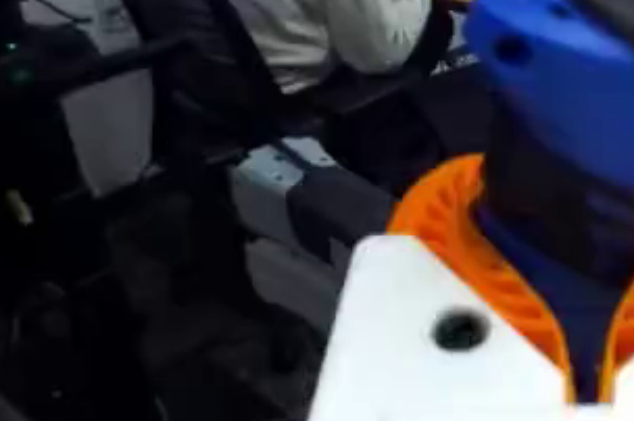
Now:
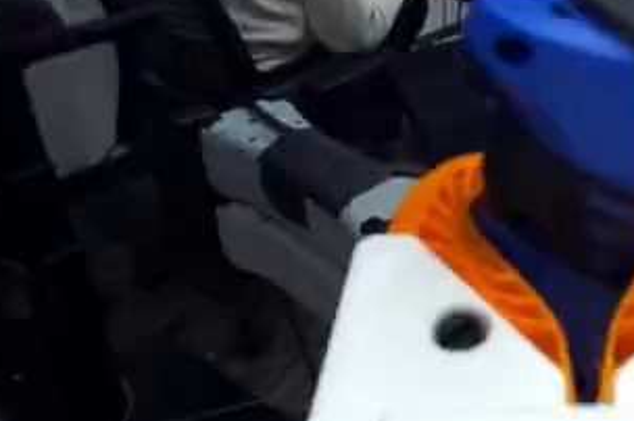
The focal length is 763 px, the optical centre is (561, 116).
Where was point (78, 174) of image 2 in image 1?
[113, 192]
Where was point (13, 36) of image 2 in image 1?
[50, 67]
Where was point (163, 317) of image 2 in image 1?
[196, 335]
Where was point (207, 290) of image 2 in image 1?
[239, 308]
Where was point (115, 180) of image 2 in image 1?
[150, 199]
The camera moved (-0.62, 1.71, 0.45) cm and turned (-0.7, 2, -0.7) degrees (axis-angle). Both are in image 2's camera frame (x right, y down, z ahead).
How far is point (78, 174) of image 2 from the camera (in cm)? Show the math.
Match in image 1: (113, 192)
Lens distortion: small
With the camera's turn undone = (113, 192) rotated by (0.7, -2, 0.7) degrees = (76, 178)
Shift in y = 178 − 174 = 4 px, too small to triangulate
Depth ≈ 223.9 cm
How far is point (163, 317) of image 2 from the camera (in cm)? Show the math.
Match in image 1: (196, 335)
Lens distortion: small
With the camera's turn undone = (196, 335) rotated by (0.7, -2, 0.7) degrees = (161, 324)
Shift in y = 324 − 317 = 7 px, too small to triangulate
Depth ≈ 186.3 cm
